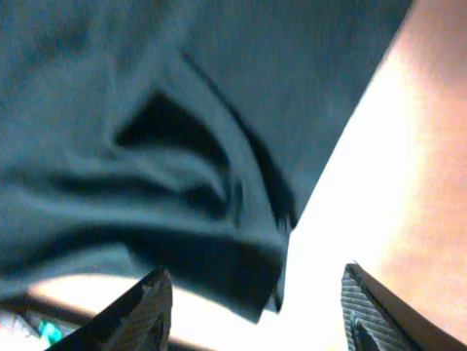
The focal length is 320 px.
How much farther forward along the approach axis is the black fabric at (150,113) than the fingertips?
97 millimetres
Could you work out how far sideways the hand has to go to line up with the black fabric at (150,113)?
left 57 millimetres
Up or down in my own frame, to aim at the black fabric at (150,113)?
up
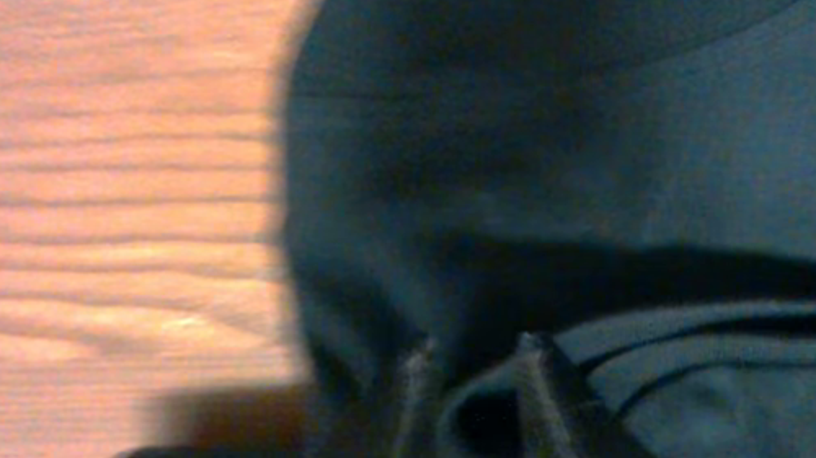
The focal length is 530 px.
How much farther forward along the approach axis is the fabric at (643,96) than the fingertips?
81 millimetres
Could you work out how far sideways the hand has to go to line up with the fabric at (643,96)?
right 50 millimetres
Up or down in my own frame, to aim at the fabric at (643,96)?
up
